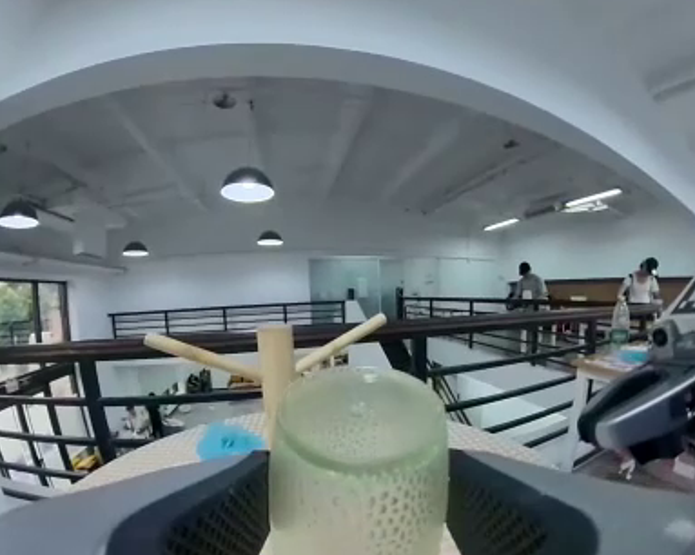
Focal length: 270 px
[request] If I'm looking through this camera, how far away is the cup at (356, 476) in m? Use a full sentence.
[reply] The photo places the cup at (356, 476) at a depth of 0.07 metres.
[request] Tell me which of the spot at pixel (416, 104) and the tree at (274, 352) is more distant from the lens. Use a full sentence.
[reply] Of the spot at pixel (416, 104) and the tree at (274, 352), the more remote from the camera is the spot at pixel (416, 104).
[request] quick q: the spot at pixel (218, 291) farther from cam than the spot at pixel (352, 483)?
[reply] yes
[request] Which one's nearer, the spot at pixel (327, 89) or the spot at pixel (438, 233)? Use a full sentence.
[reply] Between the spot at pixel (438, 233) and the spot at pixel (327, 89), the nearer to the camera turns out to be the spot at pixel (327, 89).
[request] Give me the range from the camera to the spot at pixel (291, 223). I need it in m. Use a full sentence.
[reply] The distance from the camera to the spot at pixel (291, 223) comes out to 6.39 metres.
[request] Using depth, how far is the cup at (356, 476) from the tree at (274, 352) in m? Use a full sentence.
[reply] In the real scene, the cup at (356, 476) and the tree at (274, 352) are separated by 0.09 metres, point to point.
